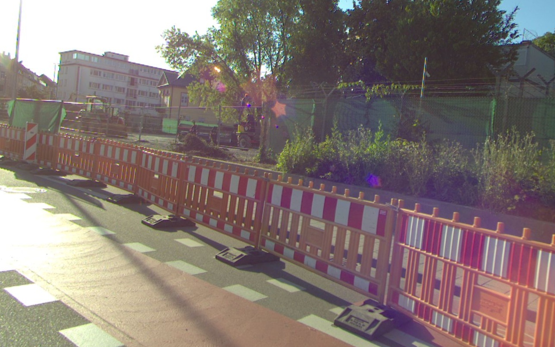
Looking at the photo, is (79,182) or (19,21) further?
(19,21)

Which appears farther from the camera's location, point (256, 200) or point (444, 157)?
point (444, 157)

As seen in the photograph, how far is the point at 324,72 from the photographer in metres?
41.0

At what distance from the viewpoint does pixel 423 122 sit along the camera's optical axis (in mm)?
10112

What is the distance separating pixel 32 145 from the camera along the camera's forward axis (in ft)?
41.4

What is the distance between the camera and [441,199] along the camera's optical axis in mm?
7604

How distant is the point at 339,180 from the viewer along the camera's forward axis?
9.24m

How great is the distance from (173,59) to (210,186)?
127 feet

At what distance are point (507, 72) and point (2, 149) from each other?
14964mm

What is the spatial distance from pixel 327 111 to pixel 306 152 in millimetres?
2522

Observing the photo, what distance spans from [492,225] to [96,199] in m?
7.50

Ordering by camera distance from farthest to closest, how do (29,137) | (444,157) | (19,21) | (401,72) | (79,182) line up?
(401,72) → (19,21) → (29,137) → (79,182) → (444,157)

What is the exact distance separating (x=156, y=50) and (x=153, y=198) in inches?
1518

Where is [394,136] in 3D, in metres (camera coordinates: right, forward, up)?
(2.94, 10.54, 0.89)

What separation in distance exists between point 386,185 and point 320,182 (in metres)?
1.52

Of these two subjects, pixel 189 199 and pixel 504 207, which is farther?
pixel 189 199

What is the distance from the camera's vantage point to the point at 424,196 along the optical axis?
786 centimetres

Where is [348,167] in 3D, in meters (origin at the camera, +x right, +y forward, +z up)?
(1.54, 9.10, 0.12)

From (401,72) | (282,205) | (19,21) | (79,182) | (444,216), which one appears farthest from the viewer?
(401,72)

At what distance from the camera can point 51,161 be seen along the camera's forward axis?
12.3 meters

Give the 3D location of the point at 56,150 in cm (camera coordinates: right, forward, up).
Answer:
(-602, 1212, 62)

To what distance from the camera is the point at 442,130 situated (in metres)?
9.71

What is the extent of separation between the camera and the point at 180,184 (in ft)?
24.3
